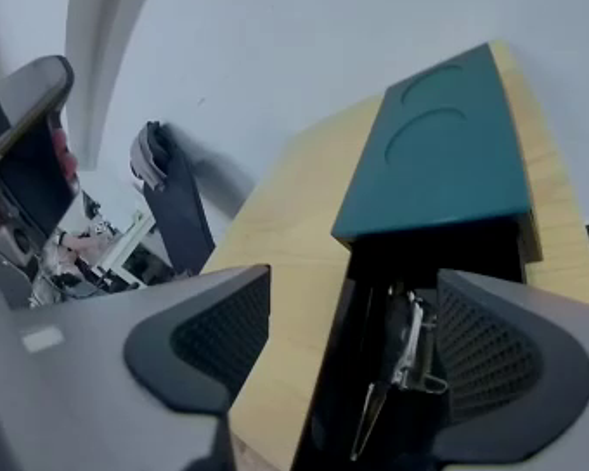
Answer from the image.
**Question:** What's the camera depth reading for pixel [182, 174]? Use millimetres. No need to be exact.
**Answer:** 954 mm.

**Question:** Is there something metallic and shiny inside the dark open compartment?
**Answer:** Yes, there is.

**Question:** What depth does the camera see pixel [187, 92] at? Use millimetres. No need to be exact.
**Answer:** 797 mm.

**Question:** depth from camera for the wooden table at pixel [288, 215]
Use millimetres. No need to be exact.
**Answer:** 462 mm.

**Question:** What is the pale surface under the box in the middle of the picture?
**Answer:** A wooden tabletop

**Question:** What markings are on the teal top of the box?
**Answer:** Two curved arc lines

**Question:** Say how far pixel [461, 63] is from the wooden table at pixel [288, 215]. Use millimetres. No need to be exact.
**Answer:** 355 mm.

